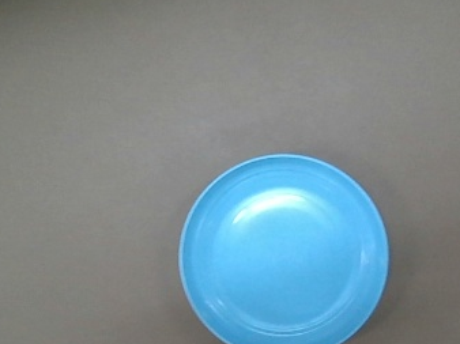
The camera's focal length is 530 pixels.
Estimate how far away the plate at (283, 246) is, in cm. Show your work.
Actual span ≈ 20.0 cm
Opposite edges: (210, 330), (357, 184)
Span in pixels = √((357 − 210)² + (330 − 184)²) = 207 px
Depth = focal length × actual span ÷ span in pixels = 530 × 20.0 ÷ 207 = 51.2 cm
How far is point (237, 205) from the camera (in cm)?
51.7
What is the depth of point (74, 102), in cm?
52.2
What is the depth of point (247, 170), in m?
0.506
